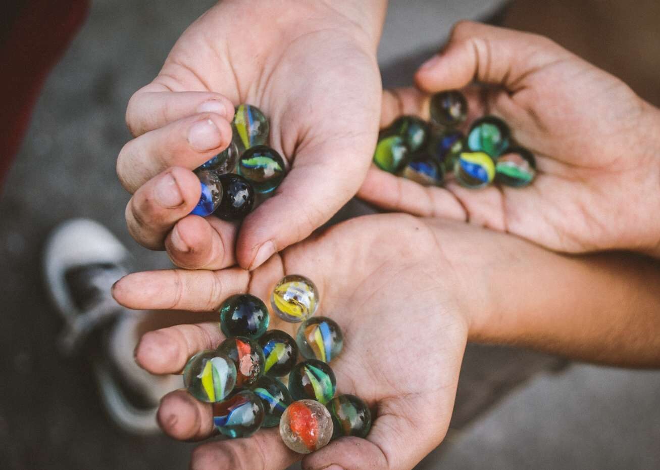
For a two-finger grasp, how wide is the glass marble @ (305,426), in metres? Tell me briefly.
The true width of the glass marble @ (305,426) is 0.016 m.

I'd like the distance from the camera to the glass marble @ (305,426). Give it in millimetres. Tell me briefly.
The camera is separated from the glass marble @ (305,426) by 244 mm.

